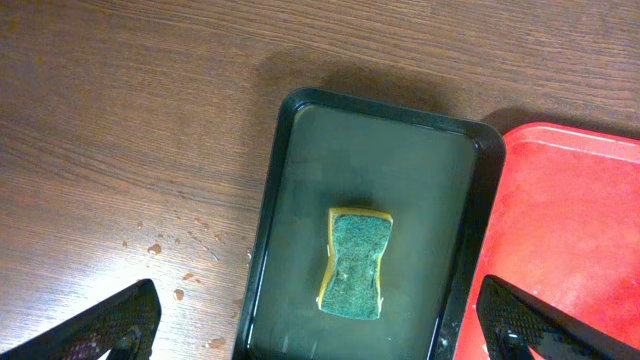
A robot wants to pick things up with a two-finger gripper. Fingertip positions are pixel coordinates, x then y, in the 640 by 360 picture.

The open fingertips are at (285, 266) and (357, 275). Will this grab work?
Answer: No

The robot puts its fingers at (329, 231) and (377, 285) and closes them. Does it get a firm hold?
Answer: No

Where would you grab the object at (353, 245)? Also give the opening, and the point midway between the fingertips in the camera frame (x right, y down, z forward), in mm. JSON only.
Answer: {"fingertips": [[317, 253], [389, 263]], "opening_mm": 68, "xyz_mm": [30, 73, 306]}

